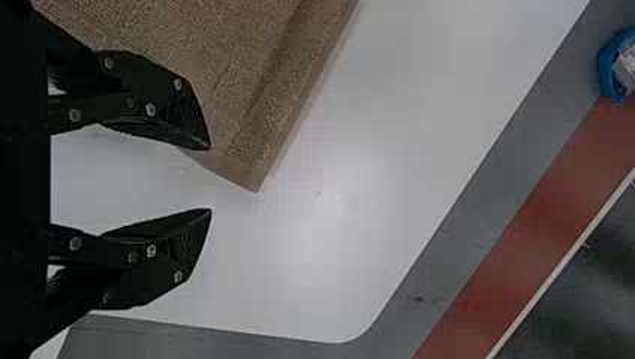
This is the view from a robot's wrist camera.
> Which is closest to the camera between the spot at x=24, y=48 and the spot at x=420, y=45?
spot at x=24, y=48
> Which is closest to the camera between the spot at x=286, y=38 and the spot at x=512, y=331?
spot at x=286, y=38
> Which is closest to the camera between the spot at x=620, y=240 and the spot at x=273, y=54?
spot at x=273, y=54
> Tell me the distance from the viewpoint to the spot at x=256, y=42. Give it in mm. Digits only.
214
